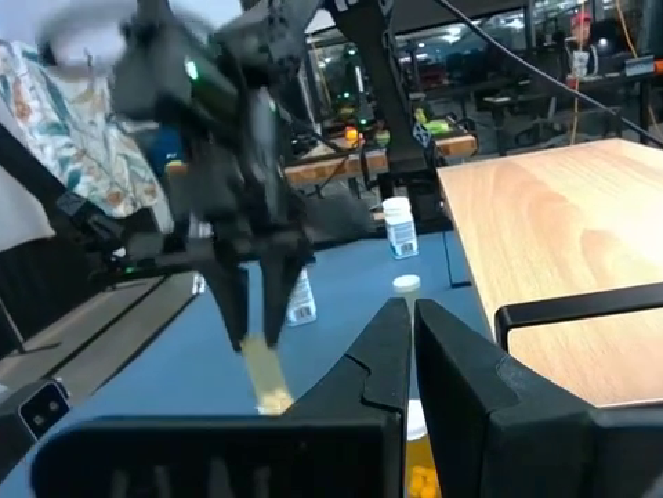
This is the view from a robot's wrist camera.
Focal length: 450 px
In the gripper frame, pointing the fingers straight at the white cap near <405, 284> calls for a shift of 0.02 m to the right and 0.14 m down.
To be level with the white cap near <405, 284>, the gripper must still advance 0.30 m.
